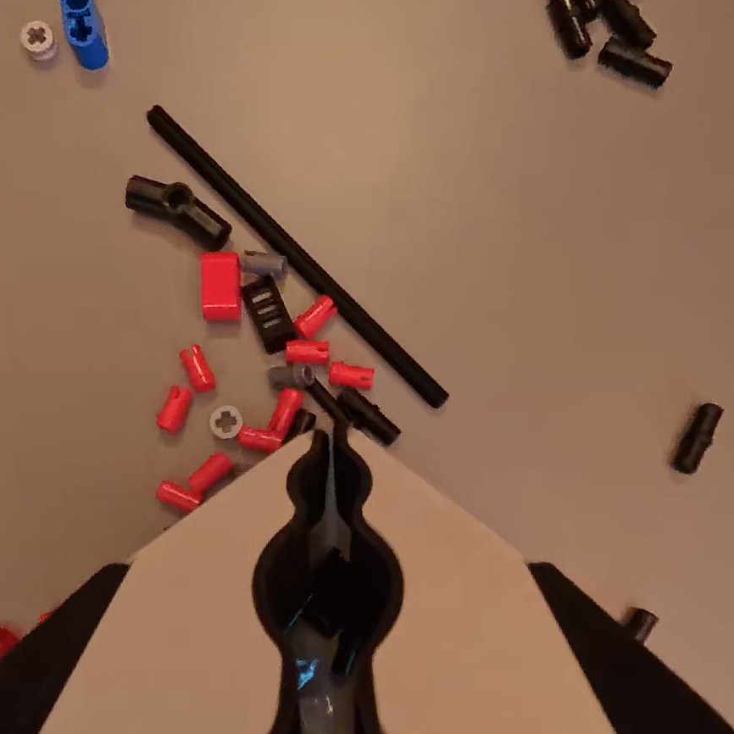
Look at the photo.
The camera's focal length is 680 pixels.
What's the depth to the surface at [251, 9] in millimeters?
Somewhere near 182 millimetres.
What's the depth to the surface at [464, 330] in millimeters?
Somewhere near 165 millimetres.
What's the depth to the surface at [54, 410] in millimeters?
Somewhere near 155 millimetres.
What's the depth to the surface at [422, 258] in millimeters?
Somewhere near 169 millimetres.
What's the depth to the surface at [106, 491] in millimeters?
Somewhere near 151 millimetres.
